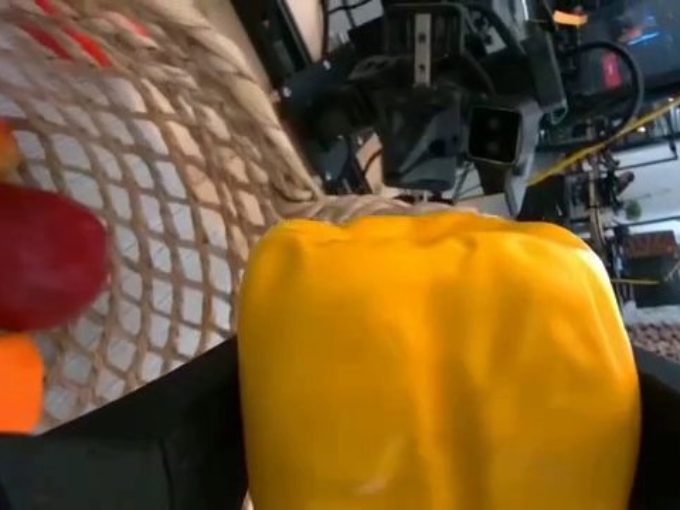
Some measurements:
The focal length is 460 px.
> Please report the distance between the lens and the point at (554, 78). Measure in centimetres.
35.8
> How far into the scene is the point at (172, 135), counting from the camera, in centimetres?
26.4
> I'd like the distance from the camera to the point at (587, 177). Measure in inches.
198.4
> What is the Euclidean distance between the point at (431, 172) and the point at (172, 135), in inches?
6.9
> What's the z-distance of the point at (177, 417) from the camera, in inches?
2.6
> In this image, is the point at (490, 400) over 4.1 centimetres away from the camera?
yes
